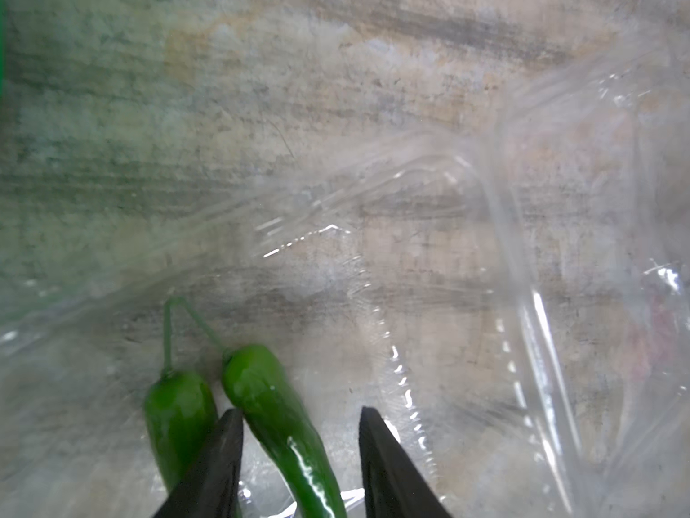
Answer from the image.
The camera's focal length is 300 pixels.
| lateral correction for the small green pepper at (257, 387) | left |
